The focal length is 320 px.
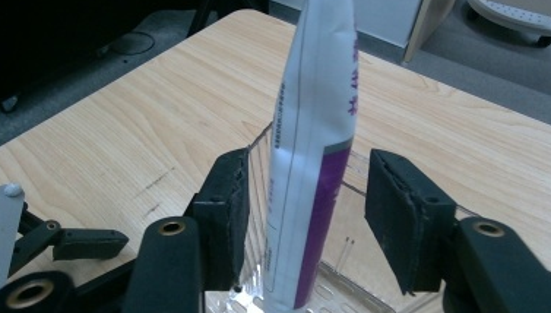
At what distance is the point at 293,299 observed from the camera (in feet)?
0.575

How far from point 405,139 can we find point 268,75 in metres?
0.165

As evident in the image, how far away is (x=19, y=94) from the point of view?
3.995ft

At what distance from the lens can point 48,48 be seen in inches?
47.52

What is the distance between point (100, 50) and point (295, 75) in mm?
1547

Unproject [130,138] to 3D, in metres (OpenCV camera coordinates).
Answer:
(-0.138, -0.018, 0.305)

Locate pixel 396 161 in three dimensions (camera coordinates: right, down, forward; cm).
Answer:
(3.5, 0.1, 9.2)

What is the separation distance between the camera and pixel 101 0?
4.169 feet

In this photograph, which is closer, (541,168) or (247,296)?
(247,296)

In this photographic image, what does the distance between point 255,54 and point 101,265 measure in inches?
10.86

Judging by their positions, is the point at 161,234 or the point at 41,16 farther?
the point at 41,16

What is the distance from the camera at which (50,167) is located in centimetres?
28.5

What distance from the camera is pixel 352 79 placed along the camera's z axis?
114mm

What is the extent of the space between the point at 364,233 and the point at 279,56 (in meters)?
0.274

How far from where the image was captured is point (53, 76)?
52.73 inches

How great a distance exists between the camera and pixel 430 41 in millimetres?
1451

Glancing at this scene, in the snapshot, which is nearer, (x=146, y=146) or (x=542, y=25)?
(x=146, y=146)

